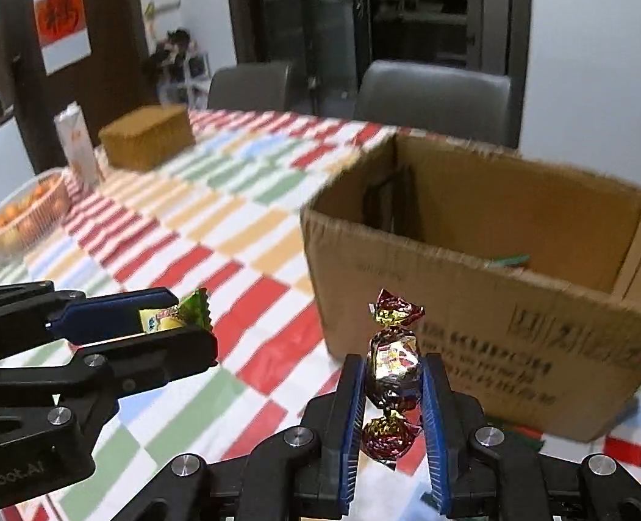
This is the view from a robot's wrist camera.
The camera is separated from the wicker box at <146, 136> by 70.7 centimeters.
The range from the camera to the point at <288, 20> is 167.9 centimeters.
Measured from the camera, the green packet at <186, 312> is 13.4 centimeters away.
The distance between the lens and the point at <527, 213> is 27.8 centimeters.
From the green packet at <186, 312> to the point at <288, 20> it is 200.2 centimeters.
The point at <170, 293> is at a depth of 16.0 centimeters.
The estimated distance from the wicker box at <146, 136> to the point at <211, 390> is 60.5 centimeters.
